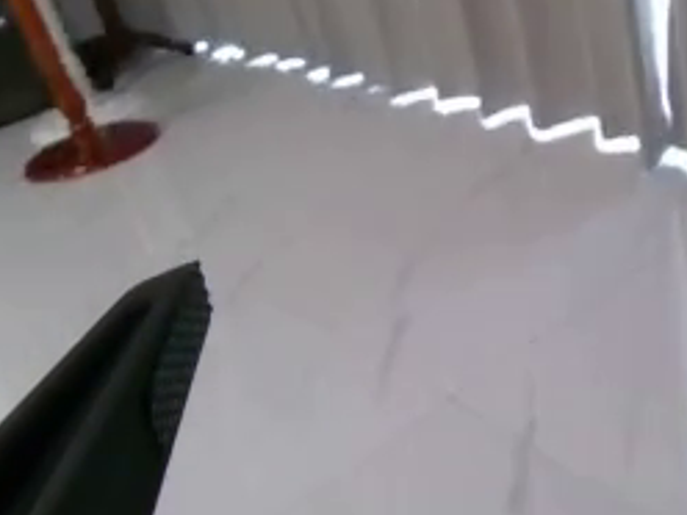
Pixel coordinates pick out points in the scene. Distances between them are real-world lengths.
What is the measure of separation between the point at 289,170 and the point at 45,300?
0.633 meters

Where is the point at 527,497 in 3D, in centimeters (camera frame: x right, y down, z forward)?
(23.0, 29.8, 107.5)

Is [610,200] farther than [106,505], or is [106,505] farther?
[610,200]

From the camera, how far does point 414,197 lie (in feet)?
6.295

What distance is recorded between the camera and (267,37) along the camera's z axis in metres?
2.967

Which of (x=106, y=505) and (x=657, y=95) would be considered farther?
(x=657, y=95)

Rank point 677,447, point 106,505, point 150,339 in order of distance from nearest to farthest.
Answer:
point 106,505 < point 150,339 < point 677,447

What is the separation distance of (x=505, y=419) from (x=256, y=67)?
2.109 metres

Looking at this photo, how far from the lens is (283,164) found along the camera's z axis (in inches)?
88.99

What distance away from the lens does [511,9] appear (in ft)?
6.410

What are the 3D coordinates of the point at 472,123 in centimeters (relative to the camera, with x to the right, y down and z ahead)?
(32.0, -32.3, 217.8)

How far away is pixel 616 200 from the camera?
1.669 metres

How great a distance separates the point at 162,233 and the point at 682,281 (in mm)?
1186

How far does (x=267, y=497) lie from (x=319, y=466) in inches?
3.22

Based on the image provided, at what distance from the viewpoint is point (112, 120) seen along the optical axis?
2975mm

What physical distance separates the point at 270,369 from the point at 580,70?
965mm

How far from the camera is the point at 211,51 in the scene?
3.342 metres

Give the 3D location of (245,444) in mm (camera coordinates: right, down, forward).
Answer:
(-138, 276, 1333)

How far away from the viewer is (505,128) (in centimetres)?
211.2

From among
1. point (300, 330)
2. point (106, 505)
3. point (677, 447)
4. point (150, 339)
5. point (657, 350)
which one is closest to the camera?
point (106, 505)

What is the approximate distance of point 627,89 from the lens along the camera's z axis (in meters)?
1.794

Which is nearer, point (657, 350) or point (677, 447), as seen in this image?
point (677, 447)

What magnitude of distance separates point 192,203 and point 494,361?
1.067 meters
